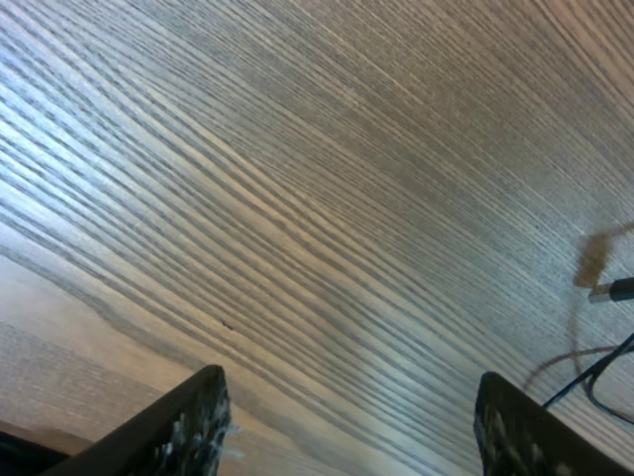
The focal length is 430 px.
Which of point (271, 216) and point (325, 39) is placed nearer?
point (325, 39)

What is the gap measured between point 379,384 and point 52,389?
18.9 cm

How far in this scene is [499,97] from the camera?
6.97 inches

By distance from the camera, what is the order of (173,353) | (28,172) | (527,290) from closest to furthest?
(28,172) → (527,290) → (173,353)

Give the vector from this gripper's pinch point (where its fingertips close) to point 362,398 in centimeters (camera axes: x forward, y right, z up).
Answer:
(16.6, 2.0, -6.5)

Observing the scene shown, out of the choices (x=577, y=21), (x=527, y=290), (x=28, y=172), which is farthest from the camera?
(x=527, y=290)

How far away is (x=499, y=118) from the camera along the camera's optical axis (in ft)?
0.594

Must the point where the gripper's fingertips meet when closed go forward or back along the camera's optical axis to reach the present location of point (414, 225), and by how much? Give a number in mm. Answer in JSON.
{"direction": "forward", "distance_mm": 111}

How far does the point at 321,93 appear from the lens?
0.585ft

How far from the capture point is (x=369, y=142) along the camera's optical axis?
0.187 meters

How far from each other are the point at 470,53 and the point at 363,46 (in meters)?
0.044

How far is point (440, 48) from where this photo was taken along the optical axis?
0.169 m

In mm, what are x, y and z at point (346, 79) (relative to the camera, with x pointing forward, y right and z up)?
(176, 13, 65)

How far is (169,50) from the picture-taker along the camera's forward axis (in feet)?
0.565

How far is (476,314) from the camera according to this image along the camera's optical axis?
0.230 meters

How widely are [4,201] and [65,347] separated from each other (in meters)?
0.085

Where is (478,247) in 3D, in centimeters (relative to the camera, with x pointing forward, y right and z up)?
(21.1, 8.2, -0.5)

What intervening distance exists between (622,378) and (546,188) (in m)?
0.154

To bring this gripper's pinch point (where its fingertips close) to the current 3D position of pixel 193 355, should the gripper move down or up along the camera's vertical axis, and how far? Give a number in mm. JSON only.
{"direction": "down", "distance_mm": 31}

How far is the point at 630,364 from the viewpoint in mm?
248

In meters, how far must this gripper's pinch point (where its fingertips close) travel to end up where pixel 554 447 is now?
0.045

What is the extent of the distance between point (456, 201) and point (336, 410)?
0.497ft

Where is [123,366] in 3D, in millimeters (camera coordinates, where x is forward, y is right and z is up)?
(250, -108, -72)

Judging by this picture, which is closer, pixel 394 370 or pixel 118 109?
pixel 118 109

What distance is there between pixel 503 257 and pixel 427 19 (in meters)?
0.120

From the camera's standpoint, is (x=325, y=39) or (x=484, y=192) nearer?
(x=325, y=39)

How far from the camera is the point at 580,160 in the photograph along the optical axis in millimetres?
189
